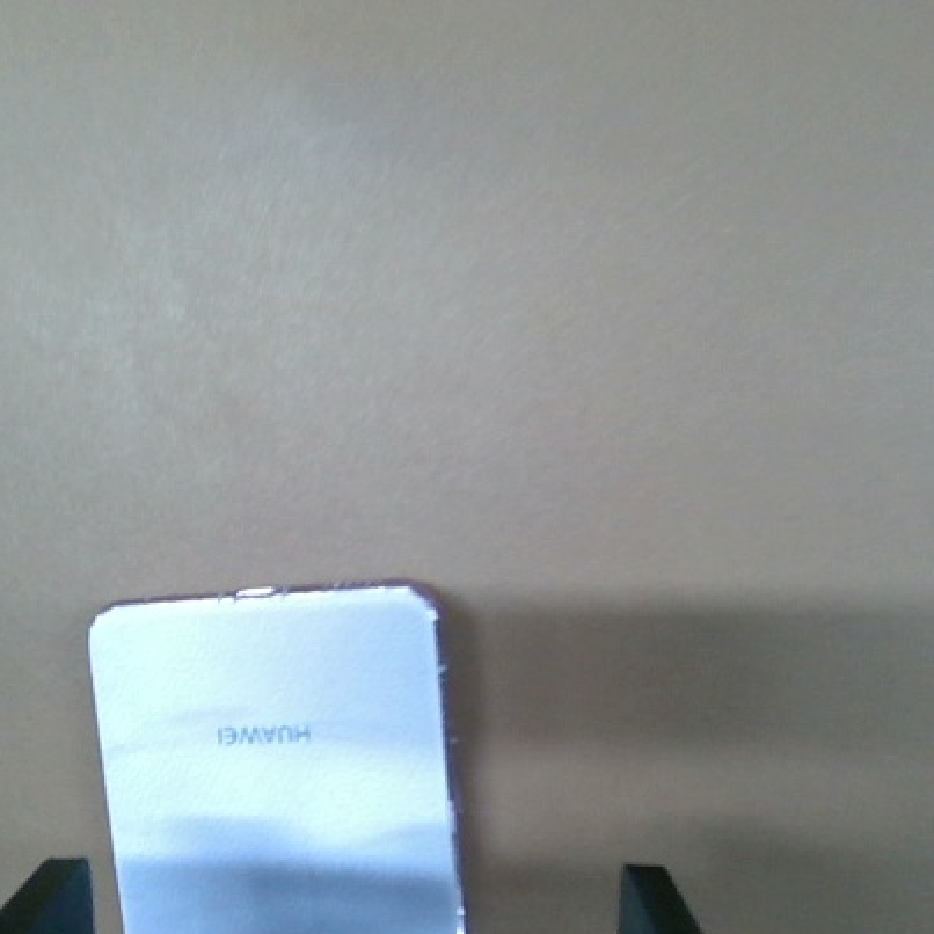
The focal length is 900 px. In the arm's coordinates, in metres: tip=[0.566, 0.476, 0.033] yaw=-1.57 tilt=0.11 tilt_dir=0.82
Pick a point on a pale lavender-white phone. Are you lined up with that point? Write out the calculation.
Pale lavender-white phone: pixel (281, 779)
Spot straight below the gripper: (378, 842)
Gap right in the picture ~ -0.020 m
Gap up in the picture ~ 0.013 m
Picture right, in the arm's axes = (cos(yaw), sin(yaw)) = (cos(-1.57), sin(-1.57)) = (0.001, -1.000)
Picture up, in the arm's axes = (-sin(yaw), cos(yaw)) = (1.000, 0.001)
Move = gap right * picture right + gap up * picture up = -0.020 * (0.001, -1.000) + 0.013 * (1.000, 0.001) = (0.013, 0.020) m
Goal = tip + move = (0.566, 0.476) + (0.013, 0.020) = (0.579, 0.496) m
Length of the move = sqrt(0.013**2 + 0.020**2) = 0.024 m
Lined up (within 0.02 m)? 0.024 >= 0.02, so no
